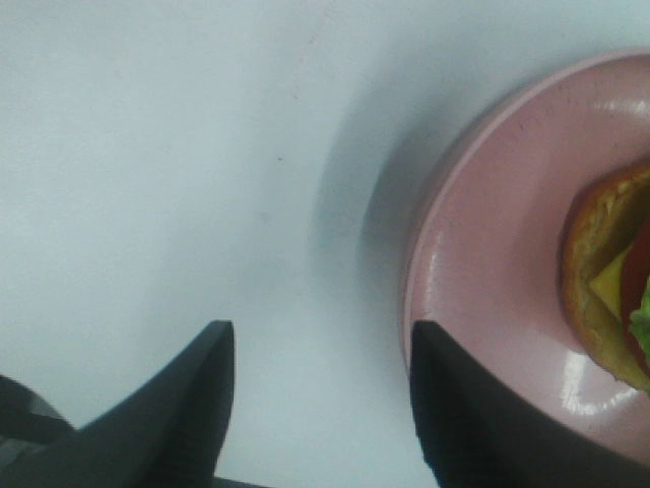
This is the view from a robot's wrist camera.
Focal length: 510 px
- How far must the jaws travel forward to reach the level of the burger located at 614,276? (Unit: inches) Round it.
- 3 inches forward.
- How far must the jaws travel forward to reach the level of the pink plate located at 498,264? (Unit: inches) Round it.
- 4 inches forward.
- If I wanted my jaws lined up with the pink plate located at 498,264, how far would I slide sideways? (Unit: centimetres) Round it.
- Close to 8 centimetres right.
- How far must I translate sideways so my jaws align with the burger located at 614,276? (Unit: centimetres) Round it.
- My estimate is 12 centimetres right.
